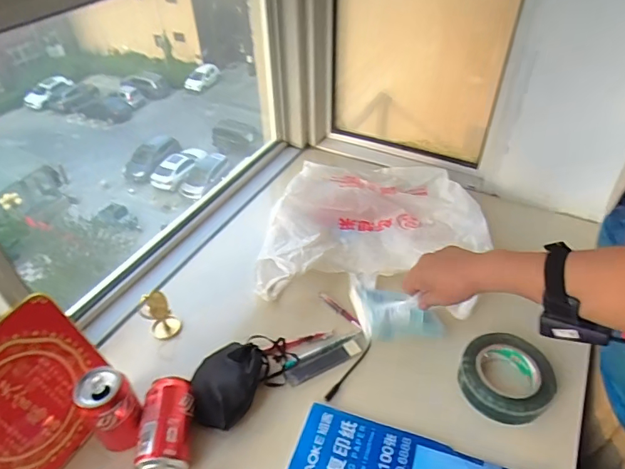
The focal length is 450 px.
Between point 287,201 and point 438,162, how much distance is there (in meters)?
0.37

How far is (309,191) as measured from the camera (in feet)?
3.15

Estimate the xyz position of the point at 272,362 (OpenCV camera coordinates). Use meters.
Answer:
(-0.060, 0.194, 0.687)

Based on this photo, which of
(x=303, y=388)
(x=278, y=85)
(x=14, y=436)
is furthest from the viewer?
(x=278, y=85)

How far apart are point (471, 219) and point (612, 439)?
1.305 feet

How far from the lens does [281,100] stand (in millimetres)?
1038

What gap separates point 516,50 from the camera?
0.76 metres

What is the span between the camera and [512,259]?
0.51m

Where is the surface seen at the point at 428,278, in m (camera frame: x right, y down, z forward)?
(0.147, 0.056, 0.578)

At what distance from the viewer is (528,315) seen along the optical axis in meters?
0.67

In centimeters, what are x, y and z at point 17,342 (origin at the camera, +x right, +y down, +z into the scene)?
(-35.4, 13.0, 54.5)

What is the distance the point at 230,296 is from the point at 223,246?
4.43 inches

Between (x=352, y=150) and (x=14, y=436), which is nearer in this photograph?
(x=14, y=436)

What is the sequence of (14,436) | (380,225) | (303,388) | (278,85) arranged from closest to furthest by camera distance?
(14,436) < (303,388) < (380,225) < (278,85)

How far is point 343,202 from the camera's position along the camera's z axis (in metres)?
0.91

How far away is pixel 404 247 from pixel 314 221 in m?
0.19

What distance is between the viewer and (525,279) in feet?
1.65

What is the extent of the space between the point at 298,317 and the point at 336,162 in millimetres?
468

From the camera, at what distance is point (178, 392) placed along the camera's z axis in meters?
0.60

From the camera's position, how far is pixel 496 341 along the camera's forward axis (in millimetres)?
669

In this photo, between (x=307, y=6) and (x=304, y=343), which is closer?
(x=304, y=343)

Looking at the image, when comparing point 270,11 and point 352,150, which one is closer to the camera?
point 270,11

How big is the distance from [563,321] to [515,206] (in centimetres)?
50.6
